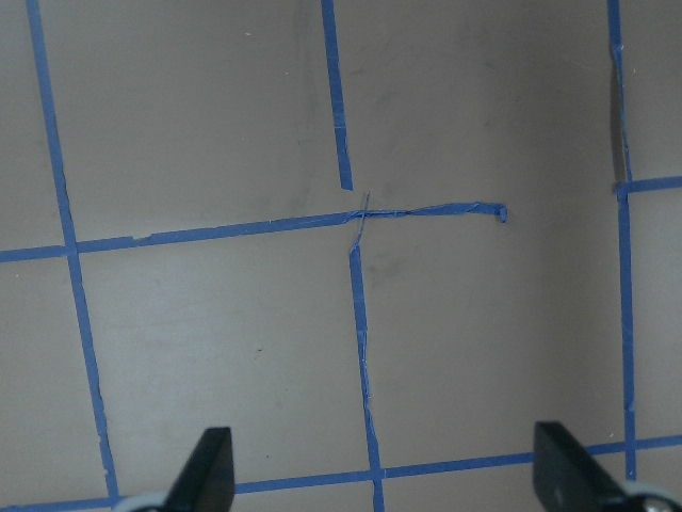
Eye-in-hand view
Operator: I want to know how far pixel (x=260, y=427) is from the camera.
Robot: 45.4 cm.
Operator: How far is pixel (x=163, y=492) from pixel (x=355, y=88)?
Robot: 40.6 cm.
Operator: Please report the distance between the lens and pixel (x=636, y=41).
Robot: 41.2 cm.
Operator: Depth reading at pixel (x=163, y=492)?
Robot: 46.1 cm.
